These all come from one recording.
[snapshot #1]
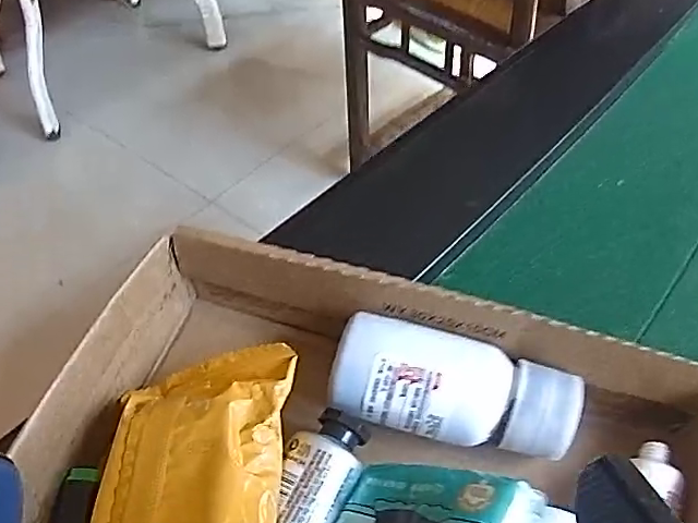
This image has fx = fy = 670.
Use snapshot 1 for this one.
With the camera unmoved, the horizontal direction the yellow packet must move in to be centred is right.
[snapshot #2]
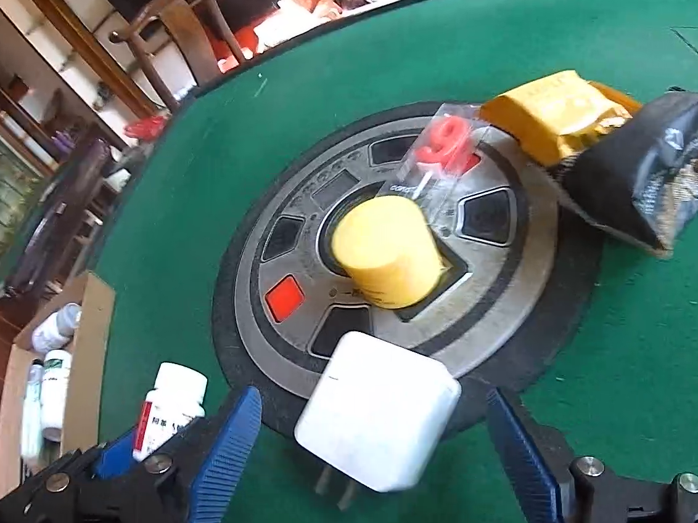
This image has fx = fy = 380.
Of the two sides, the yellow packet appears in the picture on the right.
